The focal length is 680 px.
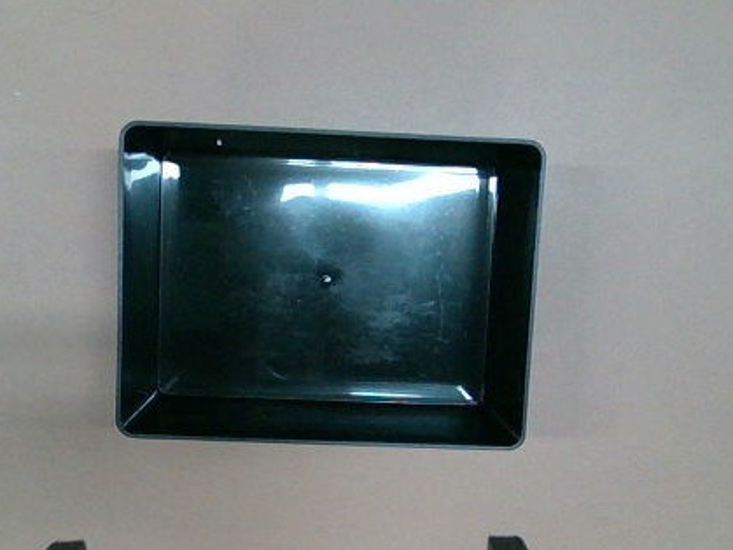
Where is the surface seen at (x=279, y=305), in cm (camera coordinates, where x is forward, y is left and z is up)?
(61.4, 8.0, -2.8)

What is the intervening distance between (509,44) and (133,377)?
43.8 centimetres

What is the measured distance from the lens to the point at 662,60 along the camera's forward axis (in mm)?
625

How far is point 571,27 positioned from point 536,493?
0.427 m

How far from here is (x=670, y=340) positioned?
0.639 m

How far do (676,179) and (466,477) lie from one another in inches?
13.16

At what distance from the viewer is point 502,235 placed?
604 mm

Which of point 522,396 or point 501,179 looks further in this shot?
point 501,179

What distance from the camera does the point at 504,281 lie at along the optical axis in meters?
0.599

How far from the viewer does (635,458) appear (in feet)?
2.105

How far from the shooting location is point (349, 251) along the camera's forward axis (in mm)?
615

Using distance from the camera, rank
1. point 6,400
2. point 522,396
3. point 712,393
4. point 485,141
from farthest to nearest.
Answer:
point 712,393
point 6,400
point 522,396
point 485,141

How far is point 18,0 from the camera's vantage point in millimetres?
587

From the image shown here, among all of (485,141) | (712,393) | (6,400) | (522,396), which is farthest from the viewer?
(712,393)

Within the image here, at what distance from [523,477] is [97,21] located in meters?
0.567

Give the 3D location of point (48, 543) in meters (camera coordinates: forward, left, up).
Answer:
(0.607, 0.298, -0.252)

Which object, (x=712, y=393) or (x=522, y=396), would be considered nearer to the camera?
(x=522, y=396)

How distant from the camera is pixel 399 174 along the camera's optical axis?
615mm

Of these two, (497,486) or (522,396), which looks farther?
(497,486)

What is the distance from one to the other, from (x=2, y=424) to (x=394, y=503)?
1.218 ft

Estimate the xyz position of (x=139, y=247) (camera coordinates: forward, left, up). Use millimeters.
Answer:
(564, 192, 23)

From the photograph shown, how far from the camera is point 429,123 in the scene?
24.25 inches

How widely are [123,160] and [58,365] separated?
21.3cm
